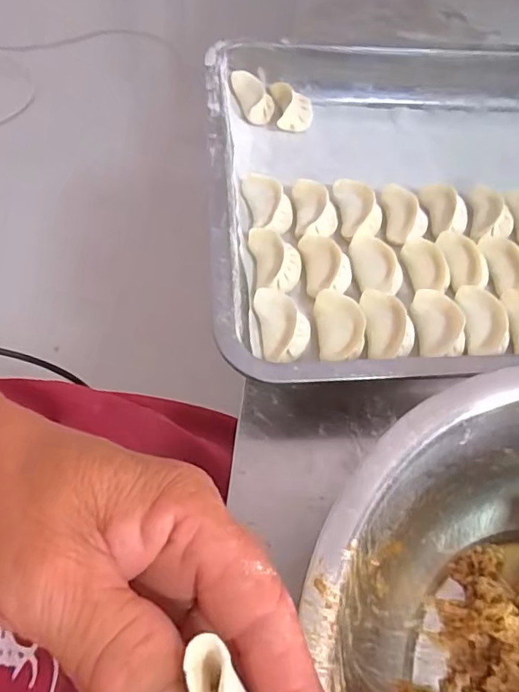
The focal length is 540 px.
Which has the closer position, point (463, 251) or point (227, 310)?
point (227, 310)

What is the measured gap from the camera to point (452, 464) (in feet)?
0.898

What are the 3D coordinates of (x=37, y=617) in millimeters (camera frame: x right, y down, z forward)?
(-49, 60, 124)

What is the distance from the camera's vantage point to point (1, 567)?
0.408 feet

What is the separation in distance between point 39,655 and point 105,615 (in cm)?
16.5

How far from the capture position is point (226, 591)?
0.451 feet

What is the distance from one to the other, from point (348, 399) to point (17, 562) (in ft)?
0.784

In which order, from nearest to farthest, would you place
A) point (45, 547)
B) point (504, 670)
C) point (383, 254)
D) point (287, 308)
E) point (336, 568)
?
point (45, 547), point (336, 568), point (504, 670), point (287, 308), point (383, 254)

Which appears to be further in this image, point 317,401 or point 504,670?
point 317,401

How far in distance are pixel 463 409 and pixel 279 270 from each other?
0.530ft

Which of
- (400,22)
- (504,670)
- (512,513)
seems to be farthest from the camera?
(400,22)

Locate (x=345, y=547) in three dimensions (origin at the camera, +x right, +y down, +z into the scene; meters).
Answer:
(0.034, 0.079, 0.212)

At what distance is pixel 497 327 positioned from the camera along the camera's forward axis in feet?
1.151

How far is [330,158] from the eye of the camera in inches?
19.06

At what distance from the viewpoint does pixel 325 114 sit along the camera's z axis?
0.494m

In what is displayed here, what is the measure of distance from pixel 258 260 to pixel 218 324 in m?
0.091

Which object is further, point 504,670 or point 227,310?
point 227,310

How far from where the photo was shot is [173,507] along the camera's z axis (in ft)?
0.468

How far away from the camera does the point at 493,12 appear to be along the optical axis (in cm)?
65.3

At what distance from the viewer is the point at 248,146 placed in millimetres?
464

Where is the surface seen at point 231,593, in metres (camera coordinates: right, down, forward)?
(-0.007, 0.062, 0.137)

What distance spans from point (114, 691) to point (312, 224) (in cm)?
32.2

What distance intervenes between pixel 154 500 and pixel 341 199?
331 mm
